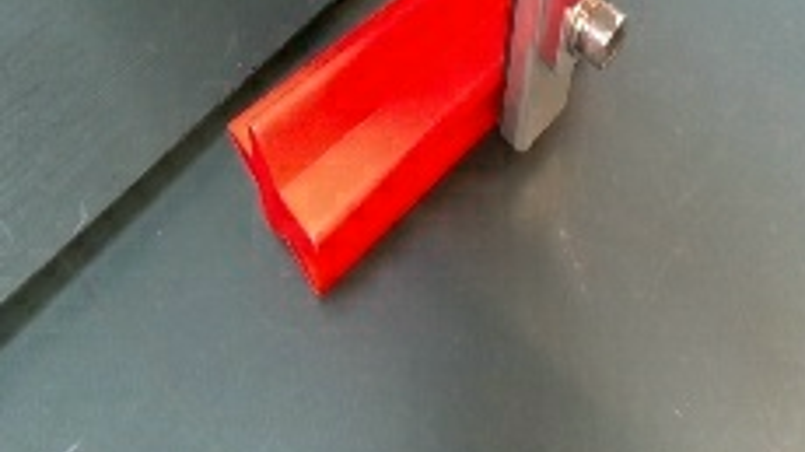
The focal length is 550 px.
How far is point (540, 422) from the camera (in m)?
0.112
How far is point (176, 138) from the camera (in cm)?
14.1
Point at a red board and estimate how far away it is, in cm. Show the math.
Location: (348, 145)
Edge pixels: (369, 19), (482, 134)
Apparent span = √((482 − 369)² + (134 − 19)²) = 161 px
Physical span ≈ 3.8 cm
Distance from the camera = focal length × physical span ÷ apparent span = 550 × 3.8 ÷ 161 = 13.0 cm
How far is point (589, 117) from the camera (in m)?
0.154
